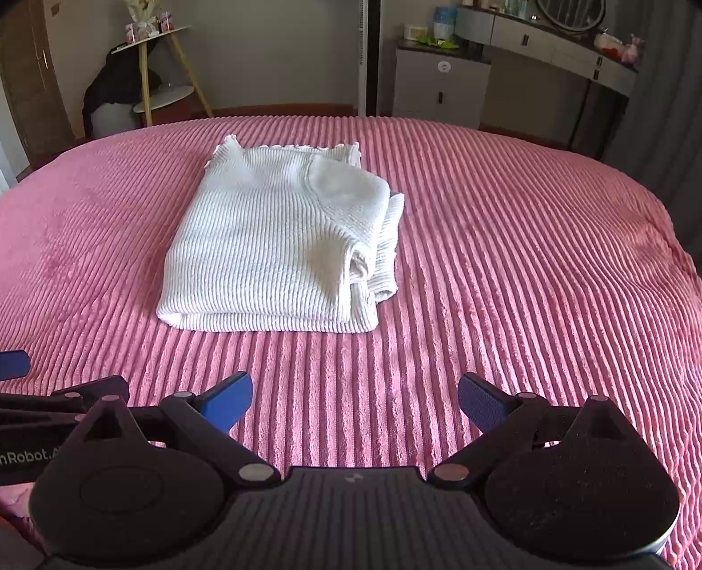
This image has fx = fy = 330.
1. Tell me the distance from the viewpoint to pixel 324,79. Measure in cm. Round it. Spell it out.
One hundred sixty-four centimetres
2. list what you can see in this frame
A folded white ribbed garment or cloth, a pink ribbed bedspread, black gripper fingers with blue tips, a small side table, grey drawers and a round mirror.
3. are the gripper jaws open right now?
Yes, the two jaws are apart.
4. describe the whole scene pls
The gripper is looking across a bed with a pink ribbed cover, and a folded white knit item lies on it. Behind the bed there's a small table with wooden legs on the left, and grey drawers and a vanity with a round mirror on the right. Part of another black robot arm shows at the left edge.
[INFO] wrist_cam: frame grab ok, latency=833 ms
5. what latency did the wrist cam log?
833 ms
